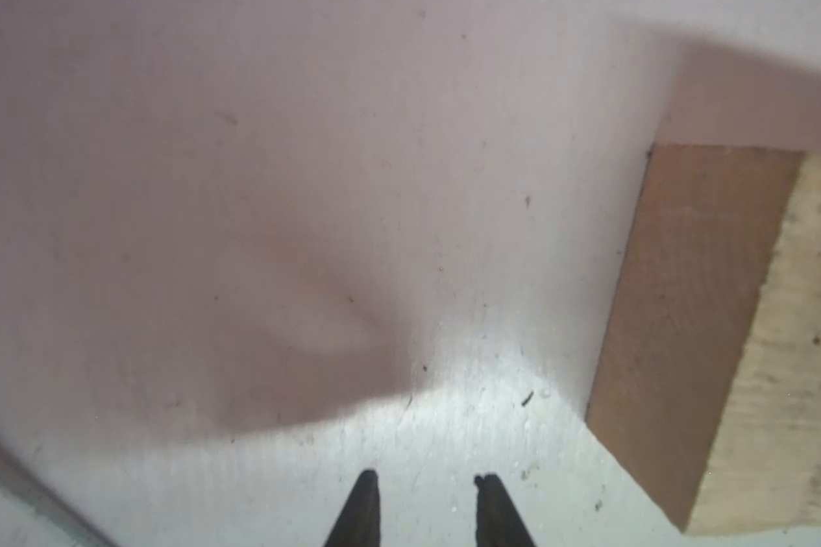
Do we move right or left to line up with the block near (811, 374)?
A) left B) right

B

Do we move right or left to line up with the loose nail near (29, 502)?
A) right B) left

B

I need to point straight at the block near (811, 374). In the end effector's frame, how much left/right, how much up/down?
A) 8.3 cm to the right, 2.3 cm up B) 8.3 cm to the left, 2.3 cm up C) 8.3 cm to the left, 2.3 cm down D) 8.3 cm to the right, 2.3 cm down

A

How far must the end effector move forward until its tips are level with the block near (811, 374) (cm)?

1.0 cm

